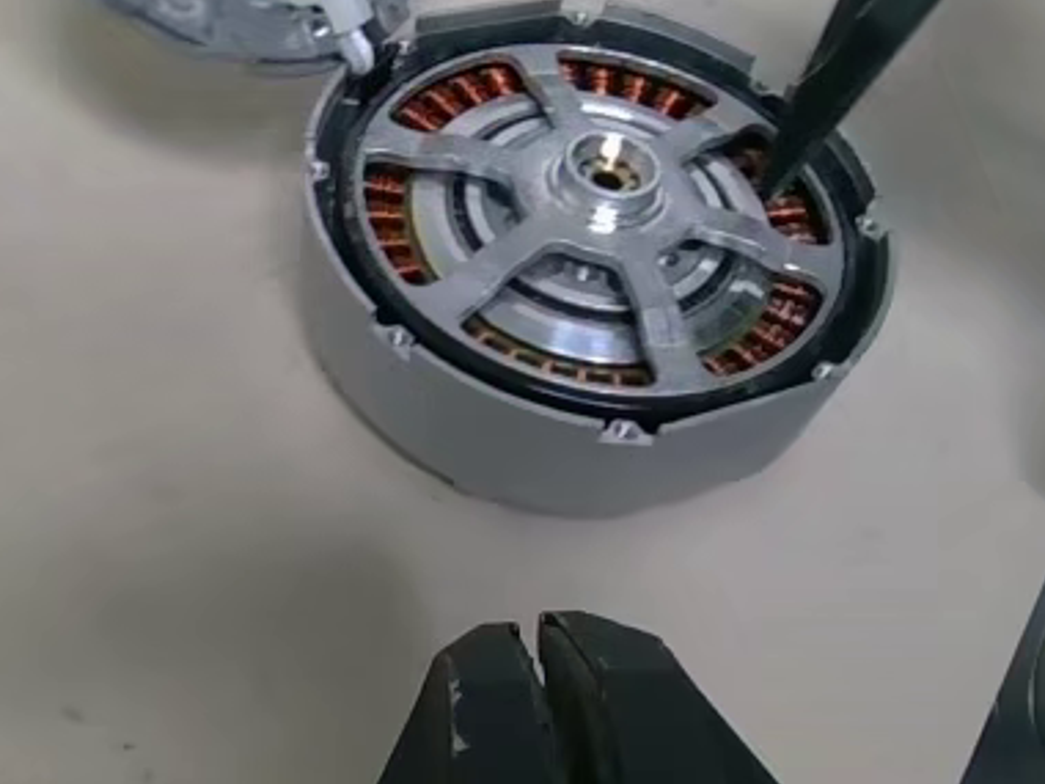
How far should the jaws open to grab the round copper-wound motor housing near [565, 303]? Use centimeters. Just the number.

8.9

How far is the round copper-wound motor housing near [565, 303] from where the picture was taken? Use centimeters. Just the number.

15.9

